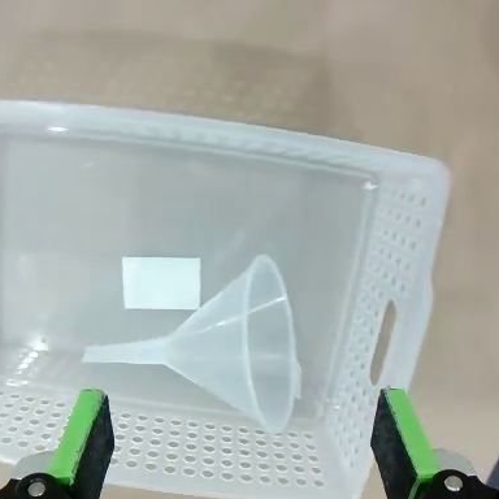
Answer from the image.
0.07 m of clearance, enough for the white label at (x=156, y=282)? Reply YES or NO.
YES
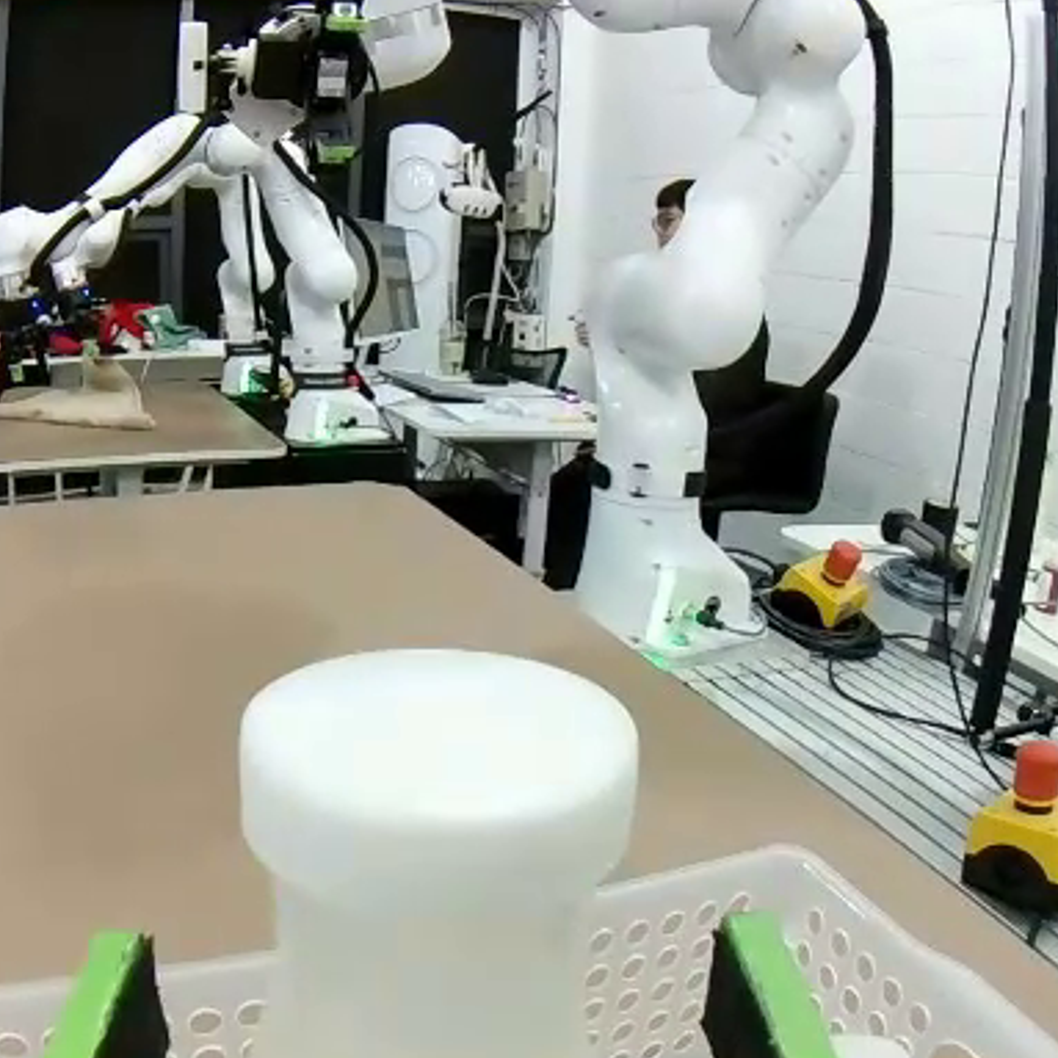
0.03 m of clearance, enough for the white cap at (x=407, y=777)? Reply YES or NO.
NO
